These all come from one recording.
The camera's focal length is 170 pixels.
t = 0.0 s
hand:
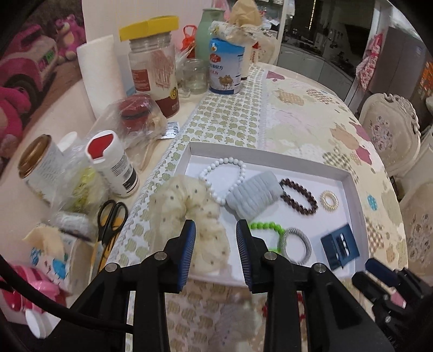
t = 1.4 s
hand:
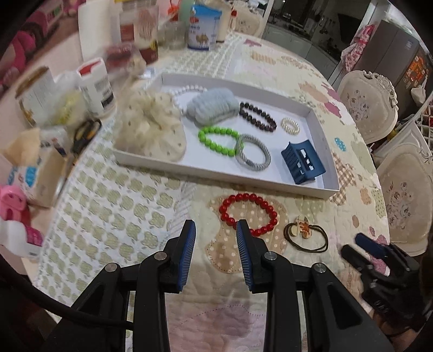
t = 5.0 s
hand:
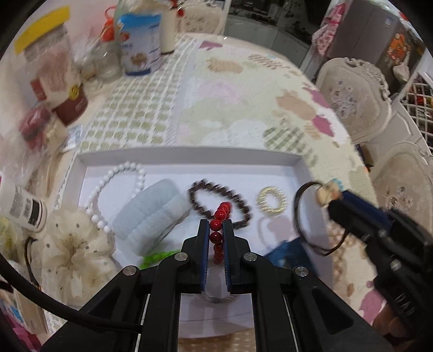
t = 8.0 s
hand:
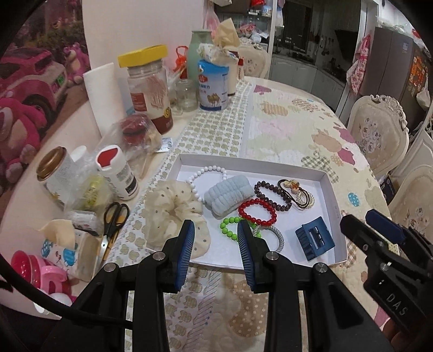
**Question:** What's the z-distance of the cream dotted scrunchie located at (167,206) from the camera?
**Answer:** 241 mm

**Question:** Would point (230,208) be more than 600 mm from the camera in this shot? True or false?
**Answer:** False

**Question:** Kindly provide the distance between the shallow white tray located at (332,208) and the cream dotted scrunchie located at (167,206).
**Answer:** 316 mm

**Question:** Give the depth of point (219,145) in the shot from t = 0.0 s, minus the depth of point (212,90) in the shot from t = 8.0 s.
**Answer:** -192 mm

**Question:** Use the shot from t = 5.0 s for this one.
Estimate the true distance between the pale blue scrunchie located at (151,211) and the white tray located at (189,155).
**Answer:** 92 mm

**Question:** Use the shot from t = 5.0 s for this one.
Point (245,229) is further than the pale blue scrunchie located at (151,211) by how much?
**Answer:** 46 mm

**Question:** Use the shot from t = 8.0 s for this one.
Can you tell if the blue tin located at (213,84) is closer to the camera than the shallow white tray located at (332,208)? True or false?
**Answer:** False

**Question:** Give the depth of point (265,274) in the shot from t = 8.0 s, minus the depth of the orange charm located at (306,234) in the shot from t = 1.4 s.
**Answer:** -131 mm

